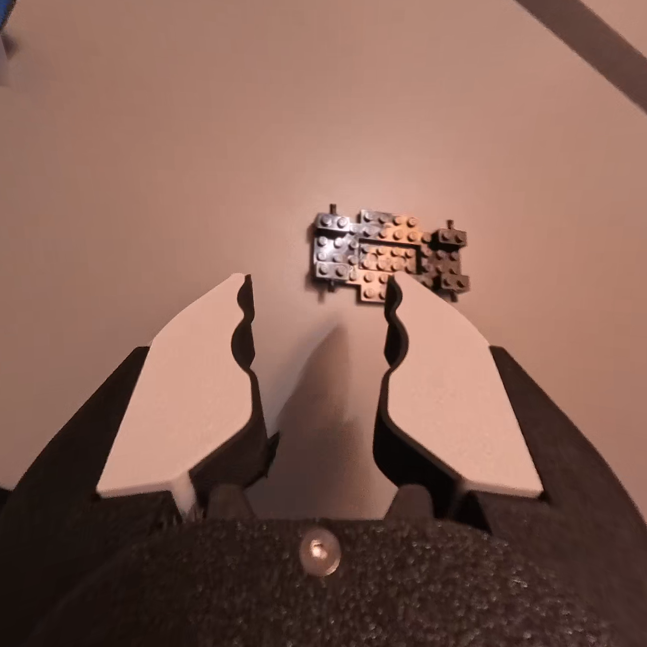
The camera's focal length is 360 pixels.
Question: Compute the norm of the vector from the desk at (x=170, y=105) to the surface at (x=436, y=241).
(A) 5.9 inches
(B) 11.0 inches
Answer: A

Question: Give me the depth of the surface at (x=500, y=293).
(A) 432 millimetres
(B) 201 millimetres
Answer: B

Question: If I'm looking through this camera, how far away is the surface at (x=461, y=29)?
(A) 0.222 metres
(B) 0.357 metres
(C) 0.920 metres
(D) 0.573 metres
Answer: A

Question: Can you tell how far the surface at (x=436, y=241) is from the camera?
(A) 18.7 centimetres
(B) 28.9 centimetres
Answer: A

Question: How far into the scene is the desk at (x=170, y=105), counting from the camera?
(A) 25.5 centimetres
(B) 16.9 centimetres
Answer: B

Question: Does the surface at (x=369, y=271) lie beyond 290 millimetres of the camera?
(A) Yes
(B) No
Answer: B

